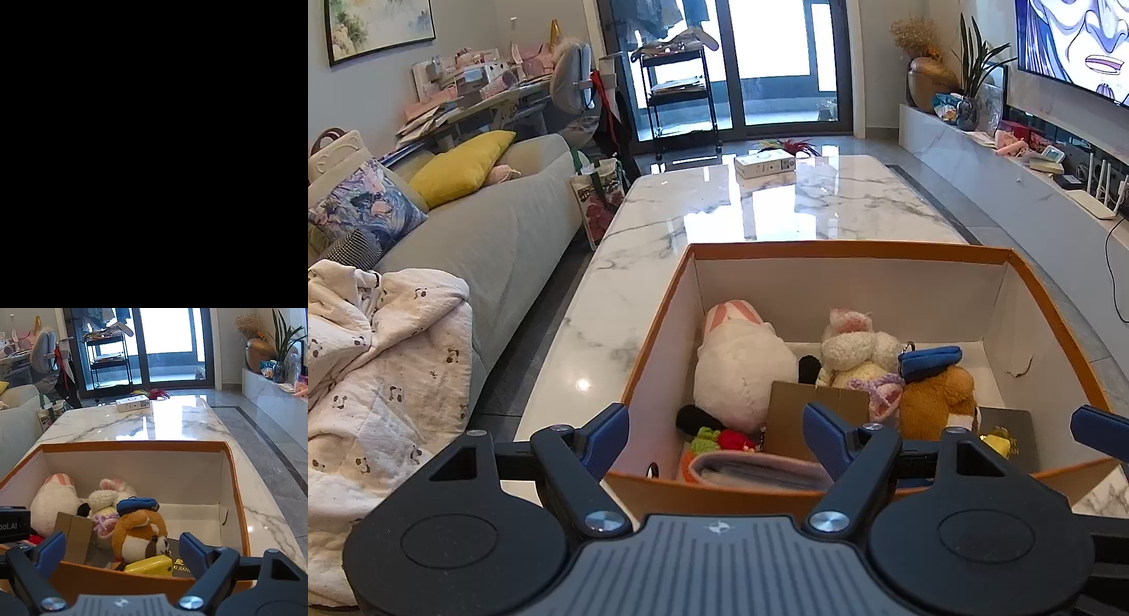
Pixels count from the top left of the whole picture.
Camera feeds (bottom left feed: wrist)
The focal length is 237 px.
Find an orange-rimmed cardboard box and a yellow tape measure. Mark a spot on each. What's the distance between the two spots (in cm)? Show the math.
Orange-rimmed cardboard box: pixel (133, 446), depth ≈ 34.6 cm
Yellow tape measure: pixel (151, 565), depth ≈ 20.4 cm
Difference across the image ≈ 12.7 cm
Depth difference = 34.6 − 20.4 = 14.2 cm
Straight-line distance = √(difference across the image² + depth difference²) = √(12.7² + 14.2²) = 19.1 cm
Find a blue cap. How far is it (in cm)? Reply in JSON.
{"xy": [138, 505], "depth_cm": 25.0}
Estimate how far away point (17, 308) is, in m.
2.11
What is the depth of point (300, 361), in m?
1.31
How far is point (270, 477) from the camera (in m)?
1.06
